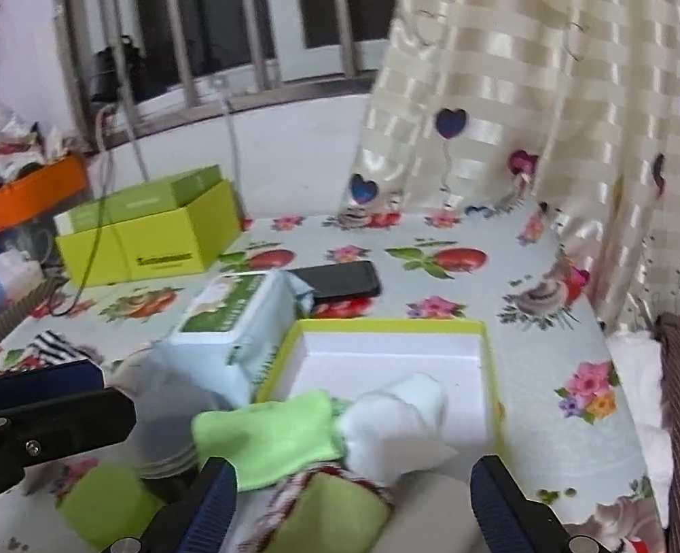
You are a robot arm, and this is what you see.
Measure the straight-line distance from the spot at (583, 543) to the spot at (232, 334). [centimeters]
About 25.5 cm
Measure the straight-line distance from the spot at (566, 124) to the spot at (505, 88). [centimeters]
About 9.5 cm
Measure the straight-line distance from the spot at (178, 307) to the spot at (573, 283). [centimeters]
About 42.6 cm
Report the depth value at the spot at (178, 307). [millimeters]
About 473 mm
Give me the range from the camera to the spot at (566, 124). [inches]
About 18.3 in
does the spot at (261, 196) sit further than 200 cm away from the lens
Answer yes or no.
No
